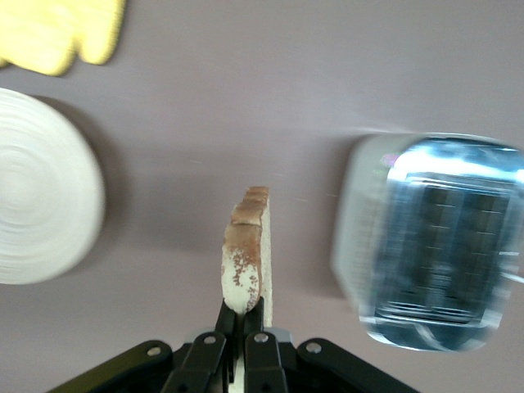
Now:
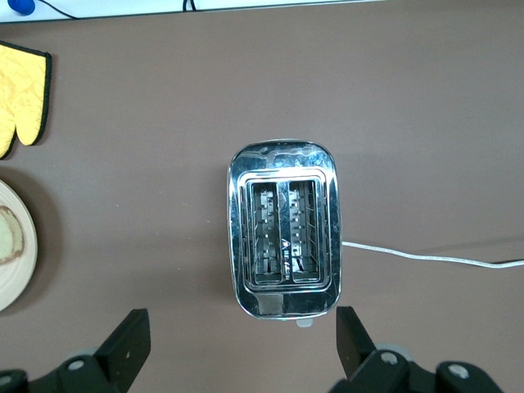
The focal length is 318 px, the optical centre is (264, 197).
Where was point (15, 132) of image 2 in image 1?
[77, 42]
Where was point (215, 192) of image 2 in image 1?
[319, 168]
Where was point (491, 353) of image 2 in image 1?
out of view
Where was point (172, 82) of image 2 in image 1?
[293, 15]
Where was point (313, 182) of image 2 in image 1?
[498, 199]
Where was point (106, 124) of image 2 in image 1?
[197, 56]
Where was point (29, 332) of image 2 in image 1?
[73, 286]
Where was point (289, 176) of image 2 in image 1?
[473, 187]
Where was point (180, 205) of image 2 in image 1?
[273, 176]
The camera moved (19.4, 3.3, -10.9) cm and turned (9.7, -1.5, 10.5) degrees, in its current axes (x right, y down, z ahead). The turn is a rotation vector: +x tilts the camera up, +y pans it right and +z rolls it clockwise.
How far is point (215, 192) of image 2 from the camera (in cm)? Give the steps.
In image 1: (319, 168)
Lens distortion: small
Corrected for the turn = (319, 168) rotated by (-9.7, 1.5, -10.5) degrees = (326, 211)
Shift in x = 326 - 215 = 111 px
Pixels from centre = 326 - 264 = 62 px
Depth = (focal length × move right - pixels from centre × move ahead) / shift = (318 × 19.4 - 62 × (-10.9)) / 111 = (6169.2 - (-675.8)) / 111 = 6845 / 111 = 61.7 cm
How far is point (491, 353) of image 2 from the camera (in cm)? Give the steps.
In image 1: out of view, so can't triangulate
Depth by eye ≈ 61.2 cm
